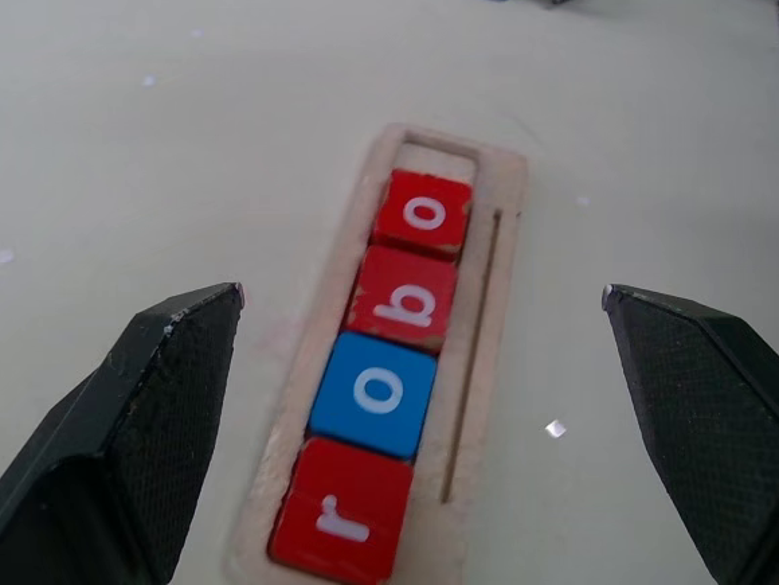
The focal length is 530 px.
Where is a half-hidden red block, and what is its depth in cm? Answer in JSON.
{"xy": [339, 525], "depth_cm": 13.6}
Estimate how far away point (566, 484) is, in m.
0.155
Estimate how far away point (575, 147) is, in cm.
22.8
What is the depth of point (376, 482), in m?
0.142
